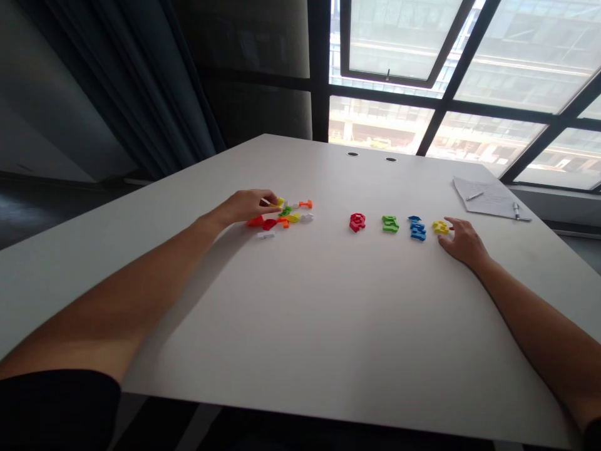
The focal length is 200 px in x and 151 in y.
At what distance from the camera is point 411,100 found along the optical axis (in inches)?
41.47

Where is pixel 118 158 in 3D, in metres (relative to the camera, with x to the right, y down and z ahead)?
(-1.447, -0.746, 2.147)

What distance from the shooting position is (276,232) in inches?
19.55

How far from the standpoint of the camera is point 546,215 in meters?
1.152

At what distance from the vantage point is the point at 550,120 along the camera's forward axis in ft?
2.929

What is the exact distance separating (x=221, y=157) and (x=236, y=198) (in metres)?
0.521

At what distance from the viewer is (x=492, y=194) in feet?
1.951

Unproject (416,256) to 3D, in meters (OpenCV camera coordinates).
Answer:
(0.254, 0.093, 0.380)

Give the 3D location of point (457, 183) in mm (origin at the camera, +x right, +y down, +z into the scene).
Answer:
(645, -235, 667)

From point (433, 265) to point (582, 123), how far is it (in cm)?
194.5

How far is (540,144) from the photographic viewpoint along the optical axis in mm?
1024

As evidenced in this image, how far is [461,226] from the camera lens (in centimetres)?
37.7

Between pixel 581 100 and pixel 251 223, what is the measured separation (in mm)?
2100

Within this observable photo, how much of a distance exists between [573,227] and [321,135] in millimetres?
2544

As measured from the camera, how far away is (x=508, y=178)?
1269 millimetres

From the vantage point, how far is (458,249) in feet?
1.182
